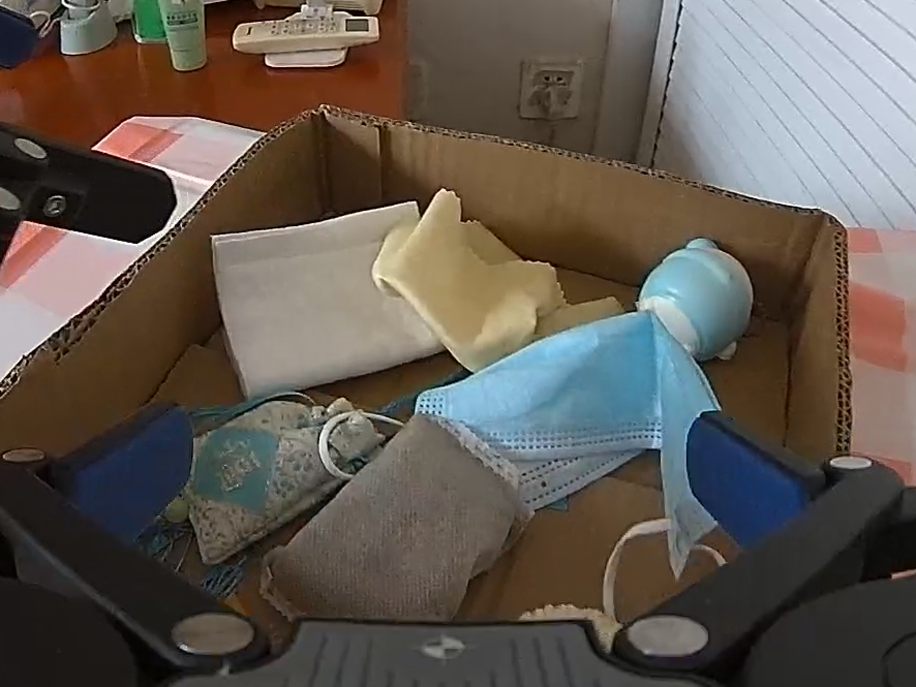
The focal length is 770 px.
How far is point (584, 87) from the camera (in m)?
1.046
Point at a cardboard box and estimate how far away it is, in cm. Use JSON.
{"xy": [591, 217], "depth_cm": 34.9}
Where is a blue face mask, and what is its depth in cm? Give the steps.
Position in the image: (598, 394)
Edge pixels: (529, 507), (673, 337)
Apparent size = sqrt((673 - 529)^2 + (507 - 337)^2) = 223 px
Actual size ≈ 7.8 cm
Depth = focal length * actual size / apparent size = 770 * 7.8 / 223 = 26.9 cm
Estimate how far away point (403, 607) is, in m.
0.214
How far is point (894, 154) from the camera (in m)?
0.477
